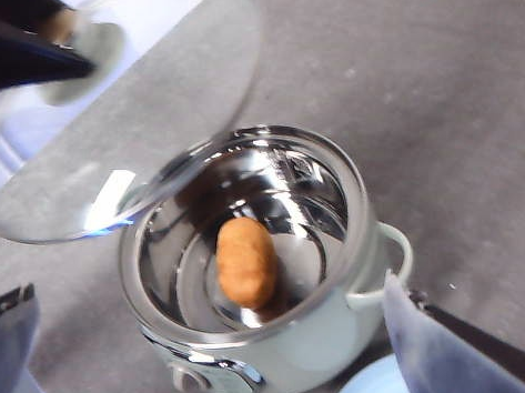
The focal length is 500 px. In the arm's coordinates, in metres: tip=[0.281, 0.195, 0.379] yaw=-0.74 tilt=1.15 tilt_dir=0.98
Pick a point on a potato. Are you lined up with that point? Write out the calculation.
Potato: at (246, 262)
Spot straight below the gripper: below the picture
Offset right in the picture: about -0.051 m
Offset up in the picture: about 0.200 m
Picture right, in the arm's axes = (cos(yaw), sin(yaw)) = (cos(-0.74), sin(-0.74)) = (0.738, -0.674)
Picture up, in the arm's axes = (-sin(yaw), cos(yaw)) = (0.674, 0.738)
Move = offset right * picture right + offset up * picture up = -0.051 * (0.738, -0.674) + 0.200 * (0.674, 0.738) = (0.097, 0.182) m
Target = tip + move = (0.281, 0.195) + (0.097, 0.182) = (0.378, 0.377) m
Distance to move = sqrt(0.097^2 + 0.182^2) = 0.206 m
Lined up (within 0.02 m)? 0.206 >= 0.02, so no
